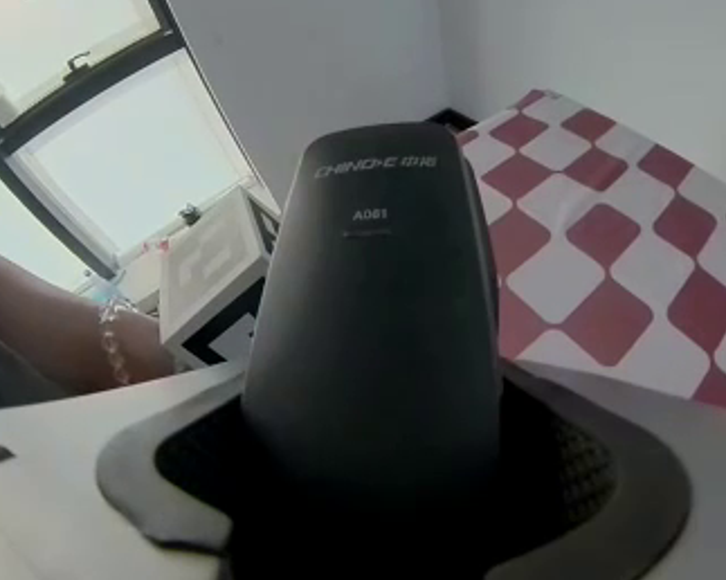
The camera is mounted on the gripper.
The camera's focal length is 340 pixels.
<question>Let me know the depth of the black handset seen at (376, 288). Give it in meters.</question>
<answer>~0.084 m</answer>
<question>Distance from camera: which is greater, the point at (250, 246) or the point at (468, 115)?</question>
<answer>the point at (468, 115)</answer>
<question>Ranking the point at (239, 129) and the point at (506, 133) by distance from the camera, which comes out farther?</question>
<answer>the point at (239, 129)</answer>
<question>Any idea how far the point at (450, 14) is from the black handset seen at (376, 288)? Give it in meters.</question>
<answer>~1.580 m</answer>
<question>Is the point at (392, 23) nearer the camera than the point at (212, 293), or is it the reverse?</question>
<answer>the point at (212, 293)</answer>
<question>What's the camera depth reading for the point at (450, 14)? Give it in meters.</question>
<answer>~1.094 m</answer>
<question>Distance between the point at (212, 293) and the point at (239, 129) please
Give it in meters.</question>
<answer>~1.236 m</answer>
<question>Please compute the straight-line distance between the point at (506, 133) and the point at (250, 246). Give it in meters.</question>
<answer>~0.476 m</answer>
